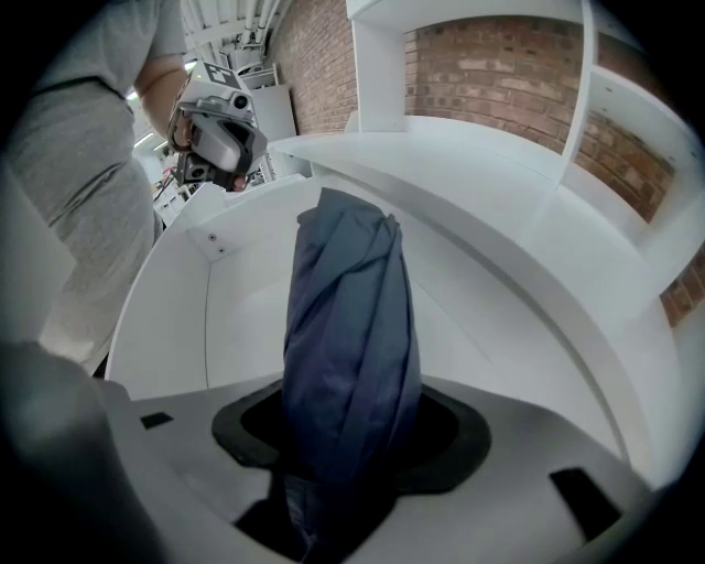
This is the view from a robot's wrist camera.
Give the pixel coordinates of an open white drawer. Don't guess: give missing if it isn't shown.
(x=208, y=310)
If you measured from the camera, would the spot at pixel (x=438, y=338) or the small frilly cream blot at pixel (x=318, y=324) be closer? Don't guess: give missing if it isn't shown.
missing
